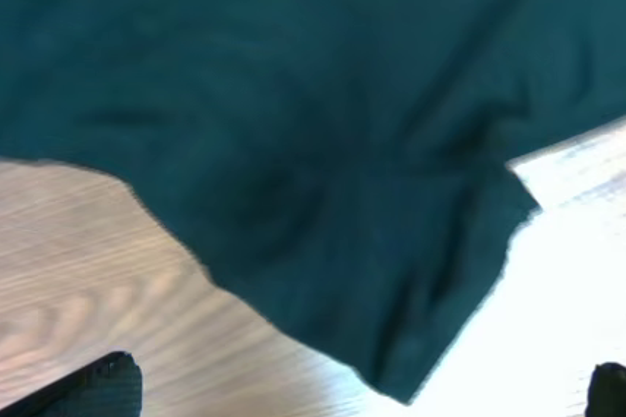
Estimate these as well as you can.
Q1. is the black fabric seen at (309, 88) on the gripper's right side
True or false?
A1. False.

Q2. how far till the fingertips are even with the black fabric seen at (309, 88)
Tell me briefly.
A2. Approximately 0.169 metres.

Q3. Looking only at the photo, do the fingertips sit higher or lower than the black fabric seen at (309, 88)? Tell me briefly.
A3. The fingertips are lower in the photo.

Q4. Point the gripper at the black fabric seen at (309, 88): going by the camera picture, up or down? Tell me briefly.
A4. Up, in the image.

